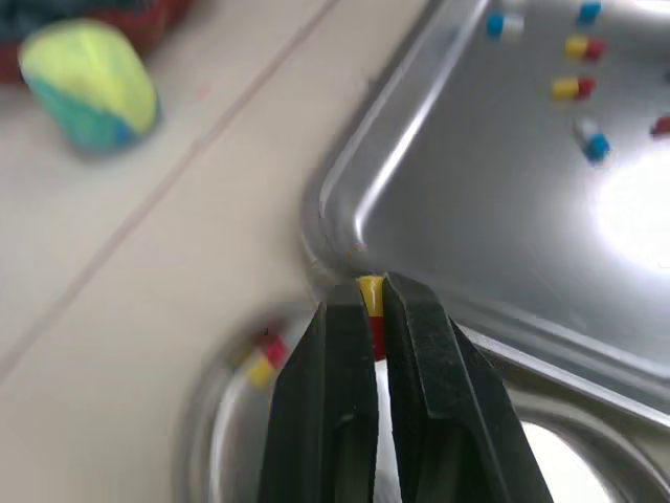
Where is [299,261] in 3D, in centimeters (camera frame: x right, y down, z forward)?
(-1.8, 0.3, 20.2)

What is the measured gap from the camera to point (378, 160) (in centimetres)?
22.2

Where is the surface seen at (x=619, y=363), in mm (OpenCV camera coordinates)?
(109, 42, 157)

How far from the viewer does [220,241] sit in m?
0.216

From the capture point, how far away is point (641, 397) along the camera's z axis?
13.6cm

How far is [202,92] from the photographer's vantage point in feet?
0.934

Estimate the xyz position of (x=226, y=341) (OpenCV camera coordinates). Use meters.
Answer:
(-0.047, 0.036, 0.173)

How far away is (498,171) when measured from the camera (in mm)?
216

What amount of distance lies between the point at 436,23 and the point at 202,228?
0.190 m

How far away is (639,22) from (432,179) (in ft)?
0.601

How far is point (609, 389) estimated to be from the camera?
0.137 m

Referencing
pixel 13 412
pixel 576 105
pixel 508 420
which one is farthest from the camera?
pixel 576 105

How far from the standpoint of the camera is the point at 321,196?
19.4 cm

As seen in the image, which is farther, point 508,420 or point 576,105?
point 576,105

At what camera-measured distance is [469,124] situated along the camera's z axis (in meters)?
0.236

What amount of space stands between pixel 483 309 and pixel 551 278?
3.5 cm

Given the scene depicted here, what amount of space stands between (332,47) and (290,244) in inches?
6.45

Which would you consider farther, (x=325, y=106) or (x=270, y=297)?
(x=325, y=106)

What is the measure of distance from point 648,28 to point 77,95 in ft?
1.124

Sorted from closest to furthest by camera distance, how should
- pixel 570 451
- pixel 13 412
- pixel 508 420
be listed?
1. pixel 508 420
2. pixel 570 451
3. pixel 13 412

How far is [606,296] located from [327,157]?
0.141 m

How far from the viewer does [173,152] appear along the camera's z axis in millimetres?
258

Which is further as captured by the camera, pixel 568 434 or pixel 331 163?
pixel 331 163
